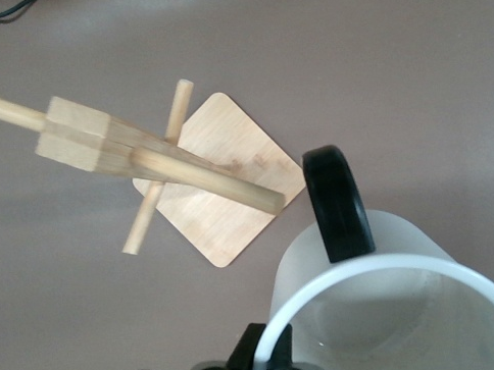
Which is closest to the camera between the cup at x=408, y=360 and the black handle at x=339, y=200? That would be the black handle.
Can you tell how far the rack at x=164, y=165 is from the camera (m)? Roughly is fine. That's 0.20 m.
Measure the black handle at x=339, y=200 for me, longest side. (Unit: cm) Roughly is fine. Estimated 4 cm.
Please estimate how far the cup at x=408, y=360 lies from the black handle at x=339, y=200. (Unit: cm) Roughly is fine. Estimated: 11 cm.
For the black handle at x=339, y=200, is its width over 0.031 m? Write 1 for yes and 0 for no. 0
